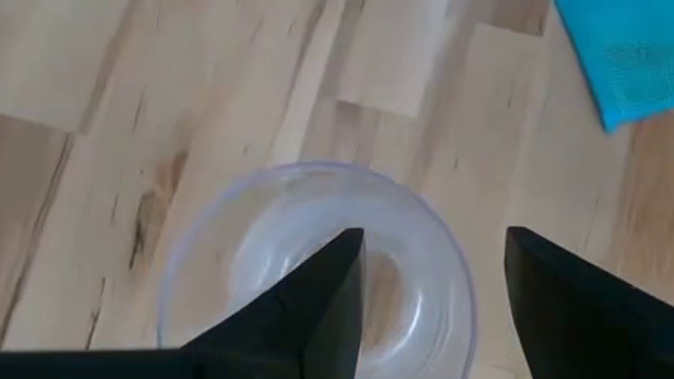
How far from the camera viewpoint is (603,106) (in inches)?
7.65

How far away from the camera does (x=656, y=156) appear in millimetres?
192

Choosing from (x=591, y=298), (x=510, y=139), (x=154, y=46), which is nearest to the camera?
(x=591, y=298)

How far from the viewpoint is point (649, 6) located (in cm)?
19.9

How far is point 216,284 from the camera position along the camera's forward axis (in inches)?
8.03

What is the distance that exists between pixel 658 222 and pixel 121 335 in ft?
0.73

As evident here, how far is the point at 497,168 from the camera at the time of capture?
20.0 centimetres

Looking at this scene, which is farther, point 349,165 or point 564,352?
point 349,165

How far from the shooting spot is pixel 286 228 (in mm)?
205

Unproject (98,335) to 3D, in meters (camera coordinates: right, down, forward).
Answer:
(-0.092, 0.057, 0.206)

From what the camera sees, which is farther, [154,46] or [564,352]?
[154,46]

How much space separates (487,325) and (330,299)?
0.459 ft

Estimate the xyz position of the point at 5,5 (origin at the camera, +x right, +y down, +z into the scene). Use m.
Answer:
(-0.148, -0.083, 0.233)

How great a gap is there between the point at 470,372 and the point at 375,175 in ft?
0.28

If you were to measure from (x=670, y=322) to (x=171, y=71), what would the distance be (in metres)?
0.21

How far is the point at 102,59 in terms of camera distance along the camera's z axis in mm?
224

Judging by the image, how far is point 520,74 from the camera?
0.20 metres

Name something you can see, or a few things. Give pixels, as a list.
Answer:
- clear glass cup (251, 271)
